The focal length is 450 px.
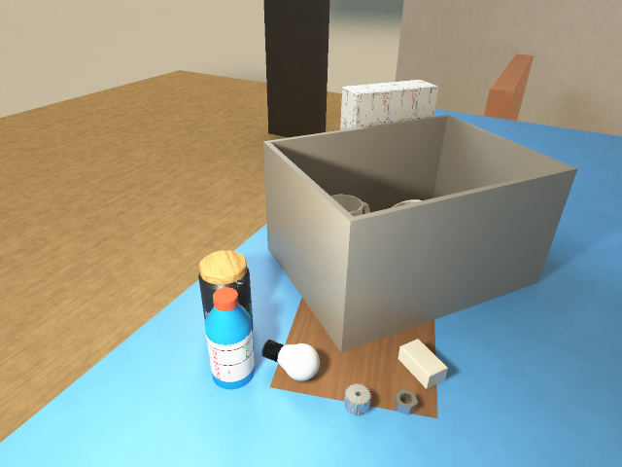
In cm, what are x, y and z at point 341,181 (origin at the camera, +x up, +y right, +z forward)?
(10.1, 5.9, 87.1)

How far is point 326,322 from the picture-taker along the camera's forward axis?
68.3 cm

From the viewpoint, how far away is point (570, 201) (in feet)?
3.536

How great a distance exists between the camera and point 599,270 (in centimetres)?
83.8

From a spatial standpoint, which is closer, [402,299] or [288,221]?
[402,299]

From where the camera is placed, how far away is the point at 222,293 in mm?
552

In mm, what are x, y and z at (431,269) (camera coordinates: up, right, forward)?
(-51, 175, 651)

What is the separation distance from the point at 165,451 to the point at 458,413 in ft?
1.176

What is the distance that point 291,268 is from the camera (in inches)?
30.66

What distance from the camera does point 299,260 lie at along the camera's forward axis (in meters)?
0.730

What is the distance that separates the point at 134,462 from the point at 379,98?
69.9cm

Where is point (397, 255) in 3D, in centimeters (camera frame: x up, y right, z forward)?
(-2.9, 11.7, 60.5)

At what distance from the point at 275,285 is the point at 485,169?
1.468 ft

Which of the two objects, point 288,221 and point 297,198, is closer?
point 297,198

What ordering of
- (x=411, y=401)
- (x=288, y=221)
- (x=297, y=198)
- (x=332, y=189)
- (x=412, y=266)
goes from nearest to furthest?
(x=411, y=401), (x=412, y=266), (x=297, y=198), (x=288, y=221), (x=332, y=189)

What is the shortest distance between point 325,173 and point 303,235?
0.646 feet

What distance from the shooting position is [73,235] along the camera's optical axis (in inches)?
102.99

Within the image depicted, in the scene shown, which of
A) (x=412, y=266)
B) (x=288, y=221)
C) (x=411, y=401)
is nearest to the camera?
(x=411, y=401)

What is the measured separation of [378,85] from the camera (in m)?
0.891

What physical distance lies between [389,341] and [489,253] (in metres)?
0.206

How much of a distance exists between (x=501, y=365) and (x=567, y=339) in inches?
5.13

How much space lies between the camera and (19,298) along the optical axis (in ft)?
7.013

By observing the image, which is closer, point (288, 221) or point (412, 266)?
point (412, 266)
